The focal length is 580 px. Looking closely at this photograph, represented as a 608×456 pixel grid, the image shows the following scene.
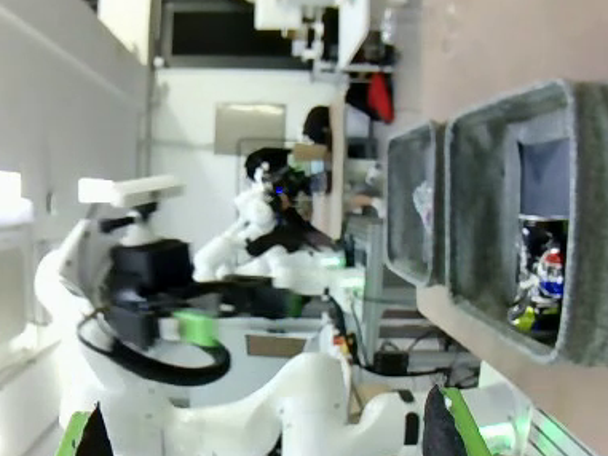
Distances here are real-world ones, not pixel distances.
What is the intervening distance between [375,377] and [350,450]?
1685 millimetres

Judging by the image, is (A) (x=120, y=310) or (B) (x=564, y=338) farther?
(A) (x=120, y=310)

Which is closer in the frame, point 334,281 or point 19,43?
point 334,281

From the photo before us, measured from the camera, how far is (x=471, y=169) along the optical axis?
66.9cm

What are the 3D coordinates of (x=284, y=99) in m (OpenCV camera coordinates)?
(-0.174, -1.262, 5.657)

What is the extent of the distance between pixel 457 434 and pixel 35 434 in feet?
11.89

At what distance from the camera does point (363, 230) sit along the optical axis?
2.57 meters

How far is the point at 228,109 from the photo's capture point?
5612 millimetres

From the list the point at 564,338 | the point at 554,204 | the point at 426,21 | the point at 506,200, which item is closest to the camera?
the point at 564,338

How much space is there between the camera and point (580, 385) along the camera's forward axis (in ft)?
1.62

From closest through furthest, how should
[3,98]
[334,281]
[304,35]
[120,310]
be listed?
[120,310], [334,281], [3,98], [304,35]

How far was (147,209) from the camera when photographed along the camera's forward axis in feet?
1.69

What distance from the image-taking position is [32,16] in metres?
3.00

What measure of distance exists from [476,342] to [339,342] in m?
1.95

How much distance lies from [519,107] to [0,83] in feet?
9.54

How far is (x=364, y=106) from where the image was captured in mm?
5032

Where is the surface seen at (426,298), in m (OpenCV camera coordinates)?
(0.229, 0.129, 1.065)

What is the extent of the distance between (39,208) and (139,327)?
10.249 feet

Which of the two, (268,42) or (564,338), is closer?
(564,338)

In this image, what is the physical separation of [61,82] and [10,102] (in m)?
0.67

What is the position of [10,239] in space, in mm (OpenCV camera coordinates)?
(-1598, 52, 2920)

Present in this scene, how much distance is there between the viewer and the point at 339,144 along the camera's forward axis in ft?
7.61

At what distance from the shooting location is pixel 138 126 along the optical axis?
5.16m
